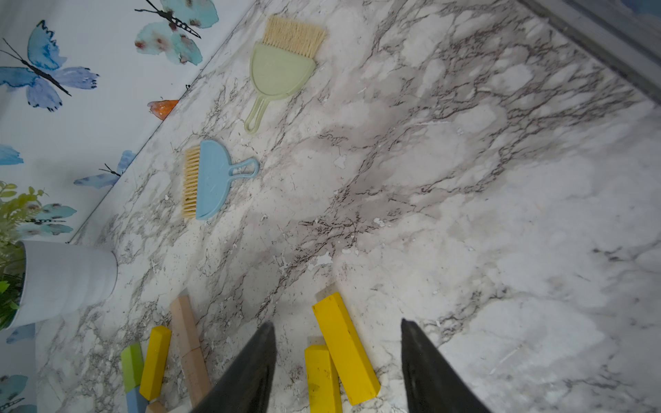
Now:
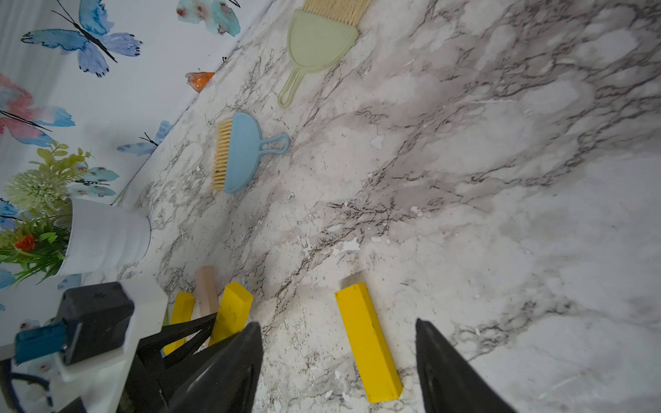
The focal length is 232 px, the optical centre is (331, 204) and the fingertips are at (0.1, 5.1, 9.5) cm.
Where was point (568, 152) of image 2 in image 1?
[492, 163]
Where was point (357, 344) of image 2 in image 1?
[336, 352]
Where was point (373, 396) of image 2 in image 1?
[354, 399]
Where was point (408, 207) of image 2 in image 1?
[371, 219]
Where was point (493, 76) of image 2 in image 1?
[431, 102]
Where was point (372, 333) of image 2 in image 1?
[349, 339]
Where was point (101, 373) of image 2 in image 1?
out of view
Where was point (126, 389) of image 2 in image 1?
out of view
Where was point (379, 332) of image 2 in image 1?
[355, 337]
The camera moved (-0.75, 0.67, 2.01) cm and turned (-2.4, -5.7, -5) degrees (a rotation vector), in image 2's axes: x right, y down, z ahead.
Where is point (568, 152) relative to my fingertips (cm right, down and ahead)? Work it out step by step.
In image 1: (492, 163)
Lens distortion: small
Corrected for the turn = (492, 163) rotated by (2.4, 5.7, 5) degrees = (534, 166)
Parallax in x = 534 - 568 = -34 px
Pixels from centre = 534 - 331 = 203 px
Depth = (focal length * move right - pixels from centre * move ahead) / parallax = (232 * (-0.75) - 203 * 2.01) / (-34) = (-174 - 408.03) / (-34) = -582.03 / (-34) = 17.1 cm
Right of the camera ≈ 17.5 cm
Down from the camera ≈ -3.6 cm
From the fingertips = (right, down, depth) - fingertips = (17.5, -3.6, 17.1) - (0.1, 5.1, 9.5) = (17.4, -8.7, 7.6) cm
Would closing now pinch that exact spot? no
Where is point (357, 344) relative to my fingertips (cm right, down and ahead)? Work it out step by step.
In image 1: (336, 352)
Lens distortion: small, but non-square pixels can throw off triangulation
Estimated depth ≈ 21.4 cm
Right of the camera ≈ 2.3 cm
Down from the camera ≈ 12.1 cm
From the fingertips = (right, down, depth) - fingertips = (2.3, 12.1, 21.4) - (0.1, 5.1, 9.5) = (2.2, 7.0, 11.9) cm
Would closing now pinch that exact spot? no
